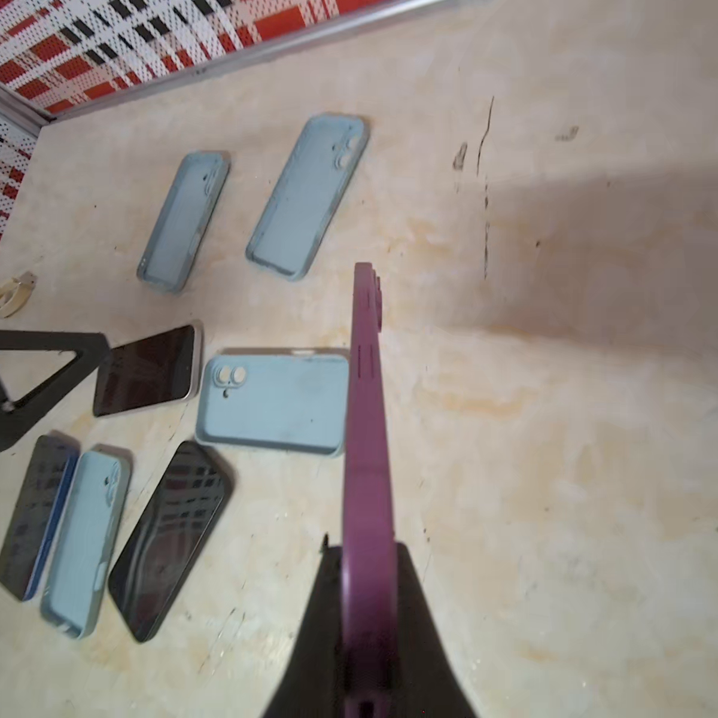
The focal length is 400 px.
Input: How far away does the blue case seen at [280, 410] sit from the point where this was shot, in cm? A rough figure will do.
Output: ~33 centimeters
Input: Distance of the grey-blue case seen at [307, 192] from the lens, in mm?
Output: ~376 millimeters
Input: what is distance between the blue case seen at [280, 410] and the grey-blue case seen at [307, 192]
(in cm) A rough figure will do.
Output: ~19 centimeters
